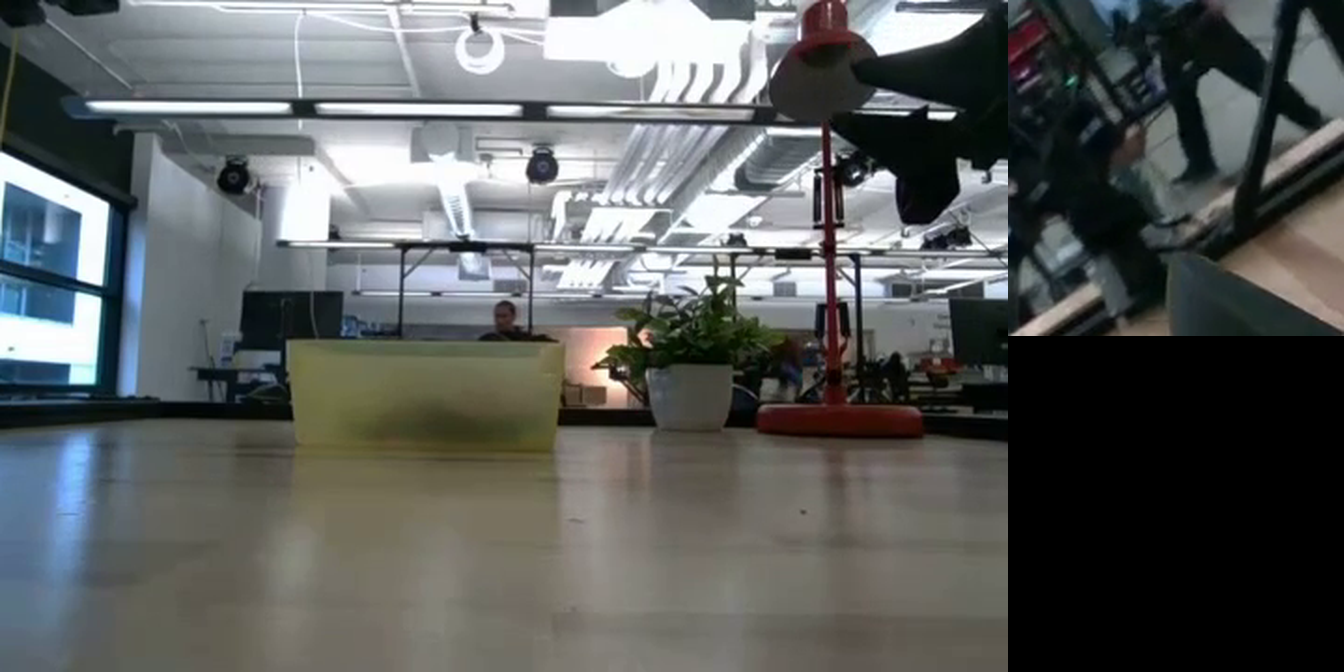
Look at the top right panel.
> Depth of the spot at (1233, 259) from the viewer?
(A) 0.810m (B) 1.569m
A
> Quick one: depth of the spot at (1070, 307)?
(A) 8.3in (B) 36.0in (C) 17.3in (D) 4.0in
B
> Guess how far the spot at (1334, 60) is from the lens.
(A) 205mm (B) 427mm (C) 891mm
C
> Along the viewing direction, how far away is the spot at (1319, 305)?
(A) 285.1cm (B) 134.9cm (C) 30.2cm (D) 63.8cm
D
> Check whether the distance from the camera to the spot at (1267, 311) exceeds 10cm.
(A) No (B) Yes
A
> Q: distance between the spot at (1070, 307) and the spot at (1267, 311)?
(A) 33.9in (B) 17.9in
A
